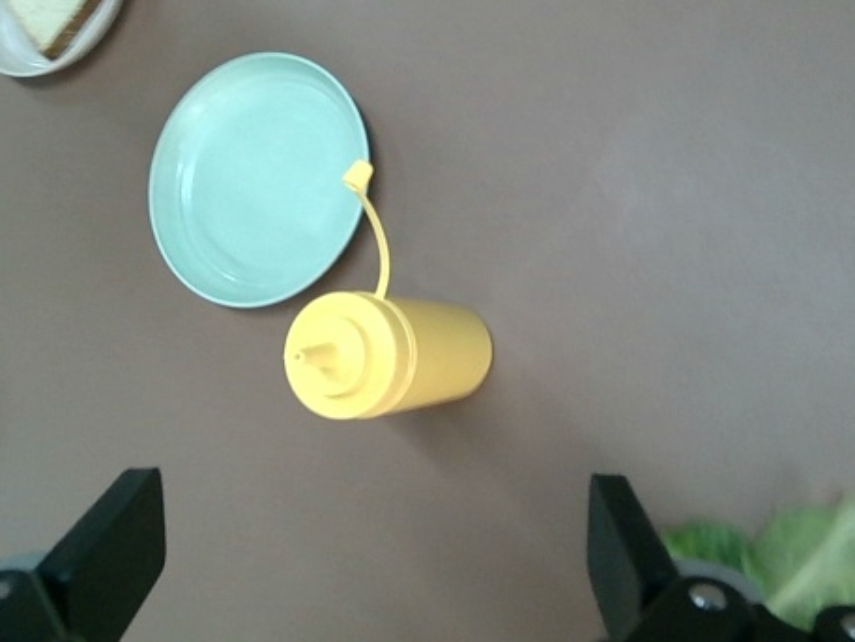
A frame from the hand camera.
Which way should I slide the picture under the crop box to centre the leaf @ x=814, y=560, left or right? left
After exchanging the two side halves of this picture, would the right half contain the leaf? no
